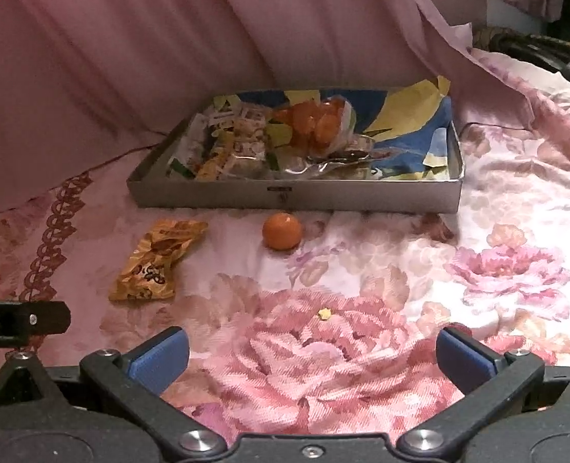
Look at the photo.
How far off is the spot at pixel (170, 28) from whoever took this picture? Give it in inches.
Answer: 20.2 in
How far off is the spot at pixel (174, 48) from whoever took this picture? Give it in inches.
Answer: 20.9 in
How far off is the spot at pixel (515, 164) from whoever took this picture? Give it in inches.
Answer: 14.2 in
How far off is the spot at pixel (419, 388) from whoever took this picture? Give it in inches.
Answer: 8.8 in
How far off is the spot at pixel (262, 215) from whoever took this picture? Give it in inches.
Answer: 14.6 in
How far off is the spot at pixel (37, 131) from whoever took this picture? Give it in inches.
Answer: 20.4 in
